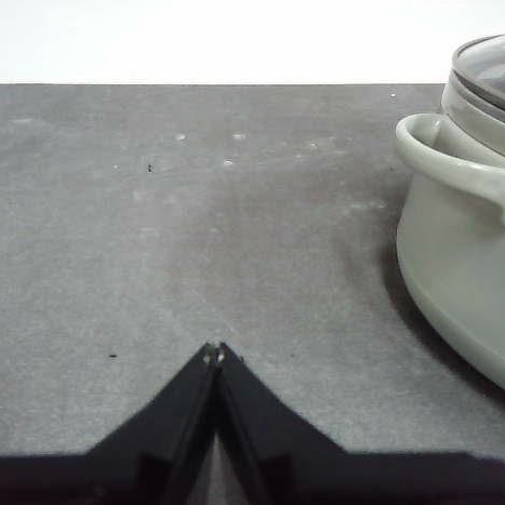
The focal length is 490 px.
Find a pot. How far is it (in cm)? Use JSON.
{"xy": [474, 233], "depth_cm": 22.4}
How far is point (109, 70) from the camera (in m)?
0.697
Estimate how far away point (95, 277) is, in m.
0.333
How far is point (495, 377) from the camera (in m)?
0.240
